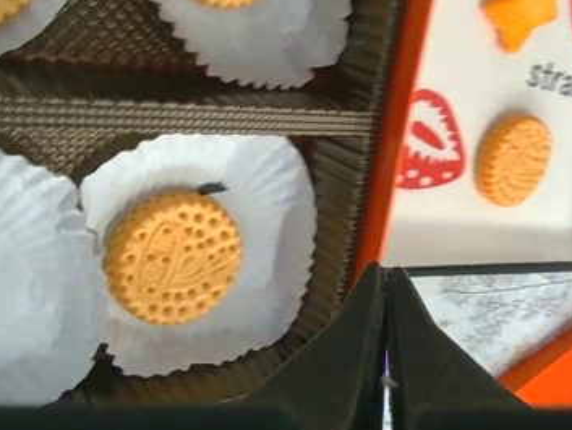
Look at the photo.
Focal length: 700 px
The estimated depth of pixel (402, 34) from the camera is 22.6 cm.
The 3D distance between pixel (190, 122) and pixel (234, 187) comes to 4.5 cm.
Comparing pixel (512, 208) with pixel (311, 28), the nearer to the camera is pixel (311, 28).
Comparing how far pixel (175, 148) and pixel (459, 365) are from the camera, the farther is pixel (175, 148).
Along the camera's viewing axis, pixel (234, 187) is 26.3 cm out.
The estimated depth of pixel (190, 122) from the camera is 22.5 cm.
